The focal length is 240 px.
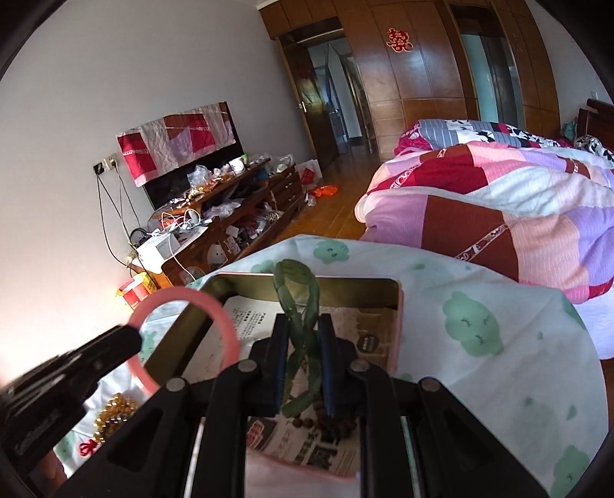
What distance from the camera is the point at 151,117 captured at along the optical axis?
1.16 m

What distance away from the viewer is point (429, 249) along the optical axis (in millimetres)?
358

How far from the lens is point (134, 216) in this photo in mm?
1188

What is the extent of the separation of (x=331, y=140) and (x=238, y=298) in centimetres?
368.2

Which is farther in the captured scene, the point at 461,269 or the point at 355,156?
the point at 355,156

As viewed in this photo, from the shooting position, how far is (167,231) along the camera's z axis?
3.635ft

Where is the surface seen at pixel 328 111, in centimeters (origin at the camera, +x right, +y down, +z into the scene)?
(46.2, -243.1, 323.4)

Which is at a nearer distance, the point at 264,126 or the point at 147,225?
the point at 147,225

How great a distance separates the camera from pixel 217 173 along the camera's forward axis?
1340 millimetres

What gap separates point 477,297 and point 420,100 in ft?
9.36

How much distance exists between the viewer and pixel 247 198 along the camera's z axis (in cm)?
153.9

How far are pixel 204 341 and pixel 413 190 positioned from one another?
1.560 feet

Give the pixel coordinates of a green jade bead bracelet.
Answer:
(296, 276)

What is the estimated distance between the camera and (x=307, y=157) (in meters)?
2.84

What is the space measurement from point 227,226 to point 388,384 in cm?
138.3

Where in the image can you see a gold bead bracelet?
[114,411]

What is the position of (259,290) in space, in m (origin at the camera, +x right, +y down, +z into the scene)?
(-0.043, 0.032, 0.251)

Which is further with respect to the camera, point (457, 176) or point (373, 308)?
point (457, 176)

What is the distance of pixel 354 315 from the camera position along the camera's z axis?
21.0cm

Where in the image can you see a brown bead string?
(337, 424)
